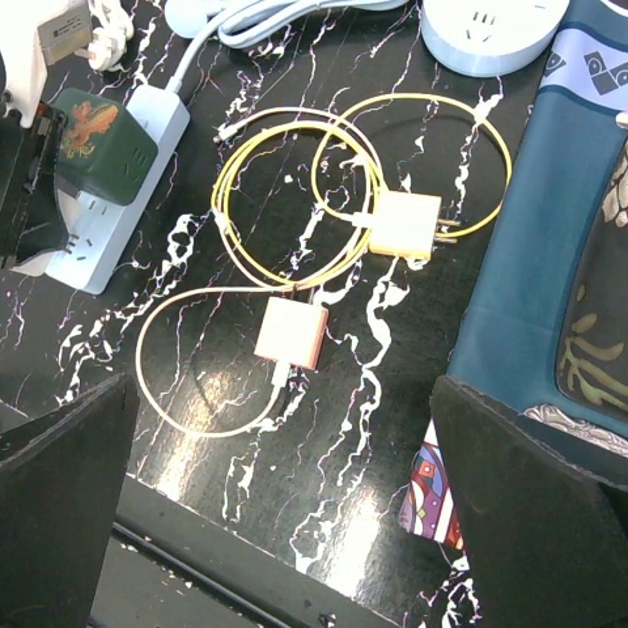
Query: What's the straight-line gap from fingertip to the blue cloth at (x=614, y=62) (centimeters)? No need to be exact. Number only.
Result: 37
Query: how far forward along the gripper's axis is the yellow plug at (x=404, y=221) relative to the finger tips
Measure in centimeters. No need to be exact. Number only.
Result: 19
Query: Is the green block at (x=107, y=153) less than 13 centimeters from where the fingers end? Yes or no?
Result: no
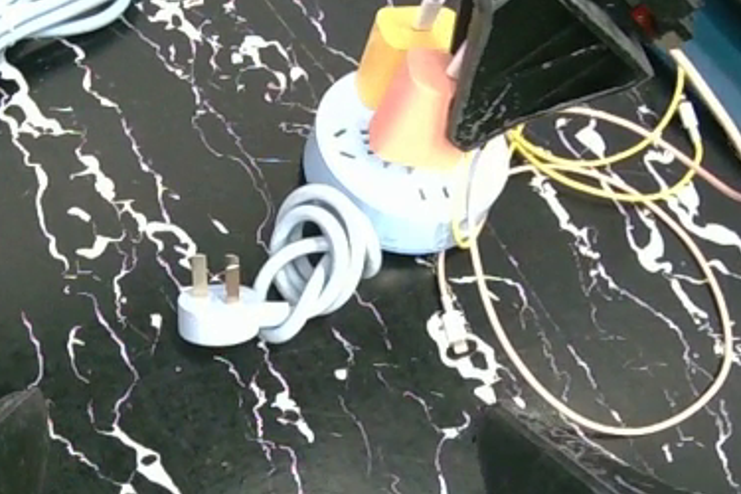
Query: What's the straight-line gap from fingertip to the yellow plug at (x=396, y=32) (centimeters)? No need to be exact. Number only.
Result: 26
